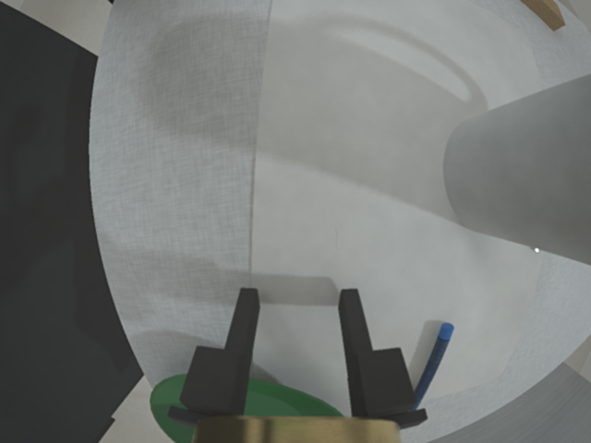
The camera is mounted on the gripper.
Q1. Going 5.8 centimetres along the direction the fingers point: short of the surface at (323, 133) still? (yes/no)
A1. no

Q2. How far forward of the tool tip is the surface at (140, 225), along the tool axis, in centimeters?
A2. roughly 2.1 centimetres

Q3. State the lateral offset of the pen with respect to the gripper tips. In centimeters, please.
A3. 10.4 centimetres to the right

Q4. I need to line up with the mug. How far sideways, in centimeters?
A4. 9.3 centimetres to the right

